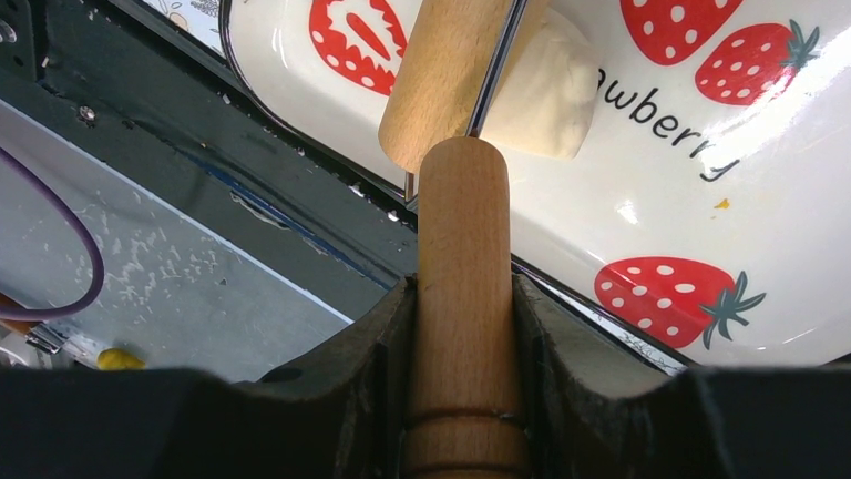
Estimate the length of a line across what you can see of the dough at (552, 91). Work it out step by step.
Real size ≈ 5.6 cm
Endpoints: (523, 151), (581, 35)
Apparent size = √((581 − 523)² + (151 − 35)²) = 130 px
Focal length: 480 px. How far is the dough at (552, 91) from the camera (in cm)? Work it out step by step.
Distance from the camera = focal length × real size ÷ apparent size = 480 × 5.6 ÷ 130 = 20.7 cm
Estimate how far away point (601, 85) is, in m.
0.20
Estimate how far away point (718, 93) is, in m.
0.19
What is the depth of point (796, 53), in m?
0.18
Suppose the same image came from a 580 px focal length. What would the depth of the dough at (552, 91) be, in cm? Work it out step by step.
Distance from the camera = focal length × real size ÷ apparent size = 580 × 5.6 ÷ 130 = 25.0 cm
